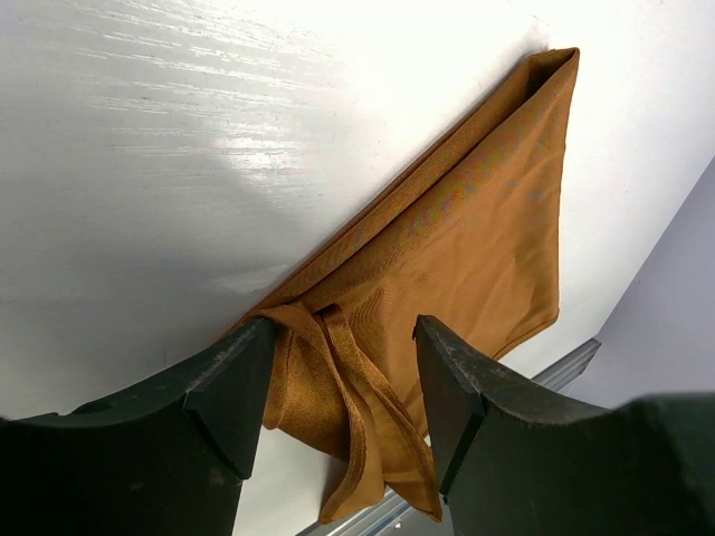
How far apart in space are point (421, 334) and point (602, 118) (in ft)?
0.68

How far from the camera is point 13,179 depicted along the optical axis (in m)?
0.09

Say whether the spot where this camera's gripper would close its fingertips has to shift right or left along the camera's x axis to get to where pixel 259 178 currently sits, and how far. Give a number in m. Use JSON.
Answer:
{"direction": "left", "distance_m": 0.023}

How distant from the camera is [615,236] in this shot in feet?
1.44

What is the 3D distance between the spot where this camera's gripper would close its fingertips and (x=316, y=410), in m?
0.07

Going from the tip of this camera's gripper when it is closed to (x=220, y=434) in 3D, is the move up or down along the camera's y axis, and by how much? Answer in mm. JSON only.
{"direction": "down", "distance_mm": 19}

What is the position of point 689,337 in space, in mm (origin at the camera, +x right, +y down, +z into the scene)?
(479, 92, 629)

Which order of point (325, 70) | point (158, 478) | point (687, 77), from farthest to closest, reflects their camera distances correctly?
point (687, 77) > point (325, 70) > point (158, 478)

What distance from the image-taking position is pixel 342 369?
0.18 metres

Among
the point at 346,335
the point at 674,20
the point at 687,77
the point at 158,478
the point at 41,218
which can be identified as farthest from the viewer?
the point at 687,77

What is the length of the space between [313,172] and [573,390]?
0.78 metres

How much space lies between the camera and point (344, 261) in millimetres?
162

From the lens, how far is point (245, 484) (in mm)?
206

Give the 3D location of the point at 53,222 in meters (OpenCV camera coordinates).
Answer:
(-0.067, -0.011, 0.094)

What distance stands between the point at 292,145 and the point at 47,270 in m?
0.07

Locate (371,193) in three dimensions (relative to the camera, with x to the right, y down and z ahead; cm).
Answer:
(0.4, -2.9, 15.9)

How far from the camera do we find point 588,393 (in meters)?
0.75

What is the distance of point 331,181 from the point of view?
0.14 meters

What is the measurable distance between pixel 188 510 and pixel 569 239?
336 mm

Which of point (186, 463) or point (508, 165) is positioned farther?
point (508, 165)

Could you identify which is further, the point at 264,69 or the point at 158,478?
the point at 264,69

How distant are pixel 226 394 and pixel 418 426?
19.8 centimetres

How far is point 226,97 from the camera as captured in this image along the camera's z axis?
0.10m

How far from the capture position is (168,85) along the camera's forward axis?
0.310 ft

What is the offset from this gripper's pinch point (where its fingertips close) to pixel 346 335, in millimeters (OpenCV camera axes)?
(0, 8, 26)

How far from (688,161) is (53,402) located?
1.976 feet

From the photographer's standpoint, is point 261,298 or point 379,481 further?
point 379,481
